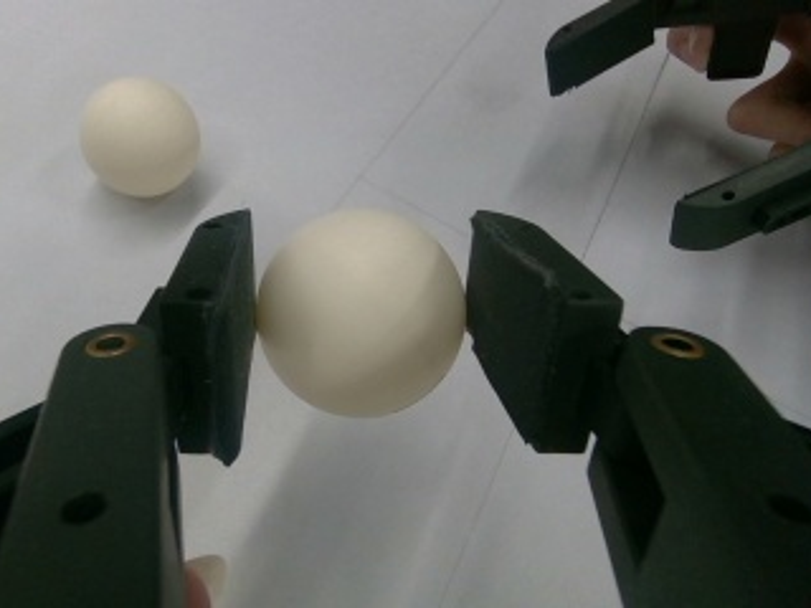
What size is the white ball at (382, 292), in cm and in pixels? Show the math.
Physical size ≈ 4.0 cm
Opposite edges: (288, 387), (435, 240)
Apparent size = sqrt((435 - 288)^2 + (387 - 240)^2) = 208 px
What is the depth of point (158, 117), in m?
0.177
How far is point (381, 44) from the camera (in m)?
0.272
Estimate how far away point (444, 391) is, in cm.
17.8
